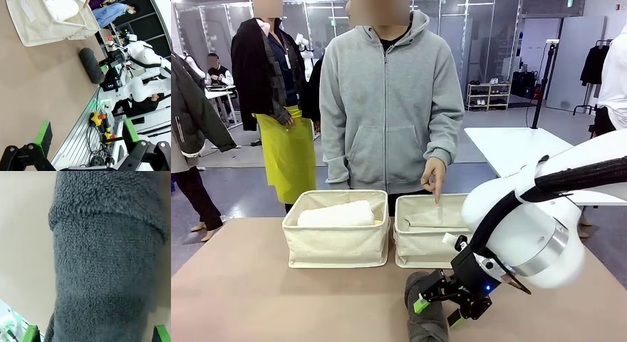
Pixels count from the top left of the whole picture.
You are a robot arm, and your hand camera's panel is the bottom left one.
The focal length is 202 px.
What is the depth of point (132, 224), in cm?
9.8
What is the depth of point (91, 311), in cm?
11.9
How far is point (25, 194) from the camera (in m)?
0.24
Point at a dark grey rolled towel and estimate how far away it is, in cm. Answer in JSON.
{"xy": [104, 269], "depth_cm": 10.9}
